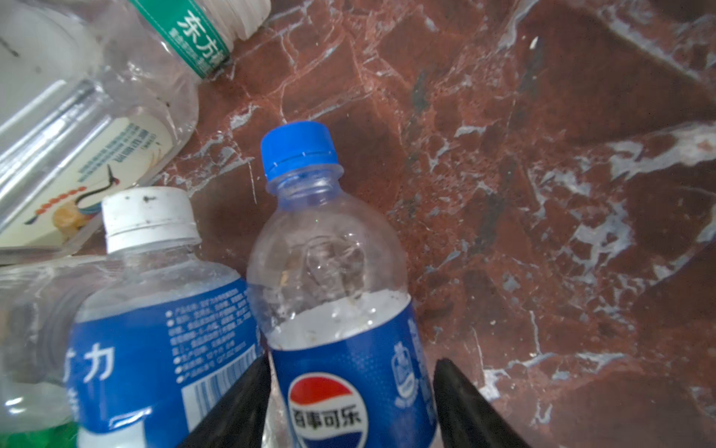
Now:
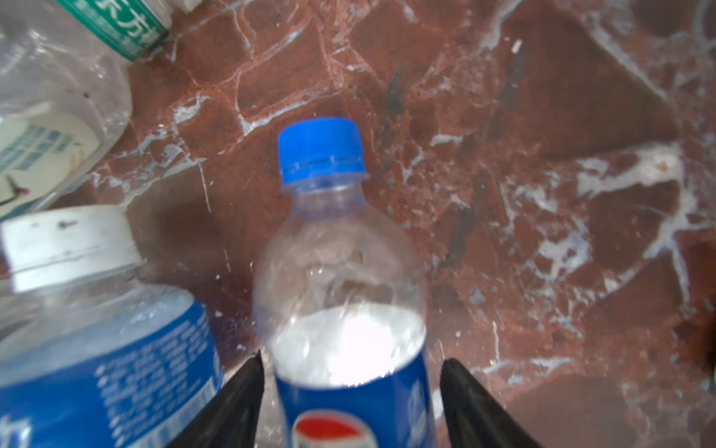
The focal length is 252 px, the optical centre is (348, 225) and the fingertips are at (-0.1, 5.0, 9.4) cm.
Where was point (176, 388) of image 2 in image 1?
[226, 343]
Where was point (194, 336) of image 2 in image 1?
[241, 303]
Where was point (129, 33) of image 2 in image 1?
[203, 54]
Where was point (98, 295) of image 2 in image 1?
[167, 260]
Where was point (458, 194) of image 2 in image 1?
[485, 181]
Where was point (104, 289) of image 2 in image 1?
[172, 256]
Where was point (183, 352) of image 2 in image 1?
[232, 313]
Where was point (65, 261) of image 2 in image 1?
[146, 228]
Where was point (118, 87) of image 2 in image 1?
[189, 101]
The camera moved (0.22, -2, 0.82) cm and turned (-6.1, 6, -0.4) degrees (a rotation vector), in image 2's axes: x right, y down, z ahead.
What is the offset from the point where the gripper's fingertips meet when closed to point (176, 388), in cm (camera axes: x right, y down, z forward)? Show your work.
Same point in image 1: (226, 343)
Lens distortion: small
Without the rotation = (226, 343) rotated by (6.1, -6, 0.4) degrees = (197, 316)
Disparity in y = 316 - 388 = -72 px
Pixels from centre = 316 - 225 = 91 px
Depth = (focal length * move down - pixels from centre * move ahead) / disparity = (252 * (-2) - 91 * 0.82) / (-72) = (-504 - 74.62) / (-72) = -578.62 / (-72) = 8.0 cm
Right of the camera ≈ -5.5 cm
Down from the camera ≈ 4.8 cm
Offset = (right, down, depth) - fingertips = (-5.5, 4.8, 8.0) - (-0.1, 5.0, 9.4) = (-5.4, -0.2, -1.4) cm
If I closed now, would that point be between the fingertips? no
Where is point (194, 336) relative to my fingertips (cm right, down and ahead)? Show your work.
Same point in image 1: (241, 303)
Lens distortion: small
Without the rotation = (241, 303) rotated by (6.1, -6, 0.4) degrees = (211, 277)
Disparity in y = 277 - 336 = -59 px
Pixels from centre = 277 - 225 = 52 px
Depth = (focal length * move down - pixels from centre * move ahead) / disparity = (252 * (-2) - 52 * 0.82) / (-59) = (-504 - 42.64) / (-59) = -546.64 / (-59) = 9.3 cm
Right of the camera ≈ -5.7 cm
Down from the camera ≈ 3.8 cm
Offset = (right, down, depth) - fingertips = (-5.7, 3.8, 9.3) - (-0.1, 5.0, 9.4) = (-5.6, -1.2, -0.1) cm
If I closed now, would that point be between the fingertips? no
